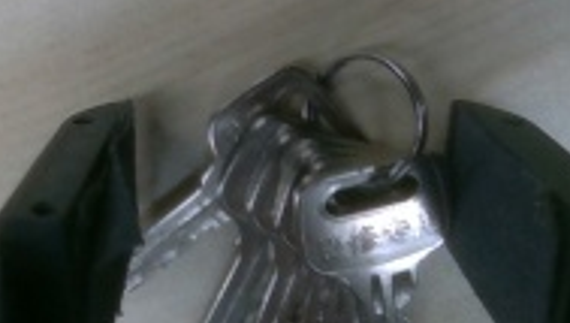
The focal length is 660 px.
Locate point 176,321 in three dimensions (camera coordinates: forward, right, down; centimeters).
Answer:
(12.0, -2.0, 2.9)

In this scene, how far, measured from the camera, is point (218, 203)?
0.095 metres

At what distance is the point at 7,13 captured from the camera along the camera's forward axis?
0.097 meters

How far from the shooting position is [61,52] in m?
0.101

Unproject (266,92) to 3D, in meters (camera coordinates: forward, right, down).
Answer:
(0.090, -0.003, -0.010)

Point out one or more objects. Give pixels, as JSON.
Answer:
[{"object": "small ring", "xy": [375, 98]}]

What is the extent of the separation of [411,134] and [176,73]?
3.6cm

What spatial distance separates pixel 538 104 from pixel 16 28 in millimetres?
84

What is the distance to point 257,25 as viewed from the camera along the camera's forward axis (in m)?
0.102

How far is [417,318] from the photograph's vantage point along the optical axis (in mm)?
111

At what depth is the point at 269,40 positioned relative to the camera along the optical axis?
0.334ft

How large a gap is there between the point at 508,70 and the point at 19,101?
0.258 ft

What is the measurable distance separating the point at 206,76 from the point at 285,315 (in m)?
0.041

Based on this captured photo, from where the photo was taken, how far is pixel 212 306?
0.349 ft

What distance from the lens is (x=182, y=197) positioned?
3.74 inches
